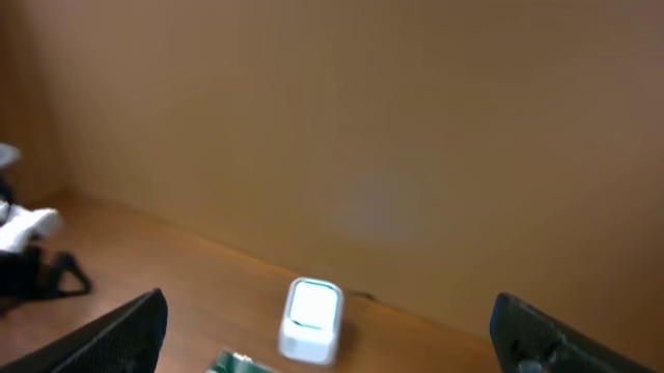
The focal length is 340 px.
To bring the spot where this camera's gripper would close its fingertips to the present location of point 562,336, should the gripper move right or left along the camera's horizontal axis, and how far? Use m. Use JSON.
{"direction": "right", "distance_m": 0.048}

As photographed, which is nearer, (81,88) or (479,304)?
(479,304)

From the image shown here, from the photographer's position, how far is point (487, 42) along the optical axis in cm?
41.4

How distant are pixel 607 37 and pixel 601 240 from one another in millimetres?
282

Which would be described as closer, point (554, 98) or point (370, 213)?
point (554, 98)

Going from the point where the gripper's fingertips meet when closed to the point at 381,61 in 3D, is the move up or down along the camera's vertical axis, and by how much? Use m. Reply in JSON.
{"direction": "up", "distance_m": 0.208}

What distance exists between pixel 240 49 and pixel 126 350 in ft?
1.755

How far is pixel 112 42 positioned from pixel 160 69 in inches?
4.28

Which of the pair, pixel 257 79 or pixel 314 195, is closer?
pixel 257 79

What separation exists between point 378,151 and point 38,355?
0.510 m

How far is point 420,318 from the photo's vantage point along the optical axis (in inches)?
26.80

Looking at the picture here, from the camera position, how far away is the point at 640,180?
0.427 meters

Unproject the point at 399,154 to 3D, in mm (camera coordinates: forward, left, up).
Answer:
(535, -113, 49)

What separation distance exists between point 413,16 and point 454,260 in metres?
0.403

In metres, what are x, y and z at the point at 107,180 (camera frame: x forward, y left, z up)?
(0.829, 0.550, 0.012)

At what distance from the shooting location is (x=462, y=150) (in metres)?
0.495

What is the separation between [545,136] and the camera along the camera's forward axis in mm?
442

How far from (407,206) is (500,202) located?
14.4cm

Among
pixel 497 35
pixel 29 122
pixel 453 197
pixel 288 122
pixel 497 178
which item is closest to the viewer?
pixel 497 35

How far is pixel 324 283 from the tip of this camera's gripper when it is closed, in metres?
0.543

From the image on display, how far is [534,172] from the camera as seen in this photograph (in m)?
0.471

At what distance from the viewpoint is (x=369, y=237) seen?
63.5 centimetres

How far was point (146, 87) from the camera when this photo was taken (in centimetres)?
64.1

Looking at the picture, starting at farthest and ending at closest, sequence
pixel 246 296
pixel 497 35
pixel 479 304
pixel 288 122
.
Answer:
1. pixel 246 296
2. pixel 479 304
3. pixel 288 122
4. pixel 497 35

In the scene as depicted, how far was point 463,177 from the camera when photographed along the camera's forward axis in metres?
0.518

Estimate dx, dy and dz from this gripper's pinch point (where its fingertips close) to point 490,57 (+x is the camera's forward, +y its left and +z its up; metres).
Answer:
(0.325, -0.203, 0.196)

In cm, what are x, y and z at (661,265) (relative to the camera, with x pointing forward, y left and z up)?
(46.9, -46.7, -11.3)
